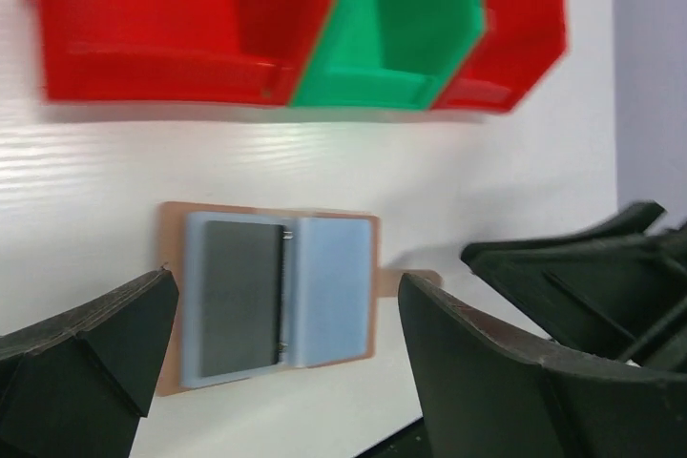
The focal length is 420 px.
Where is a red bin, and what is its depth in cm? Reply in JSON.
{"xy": [131, 50], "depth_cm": 16.6}
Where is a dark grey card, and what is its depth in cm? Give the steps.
Position in the image: (240, 317)
Edge pixels: (238, 370), (243, 223)
Size in the image = sqrt((243 - 238)^2 + (370 - 223)^2) = 147 px
True size ≈ 8.5 cm
Distance = focal length * true size / size in the image = 420 * 8.5 / 147 = 24.3 cm
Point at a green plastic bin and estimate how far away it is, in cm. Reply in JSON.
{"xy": [395, 47], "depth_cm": 30.1}
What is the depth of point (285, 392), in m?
0.270
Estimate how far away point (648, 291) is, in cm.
20.8
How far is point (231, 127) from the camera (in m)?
0.242
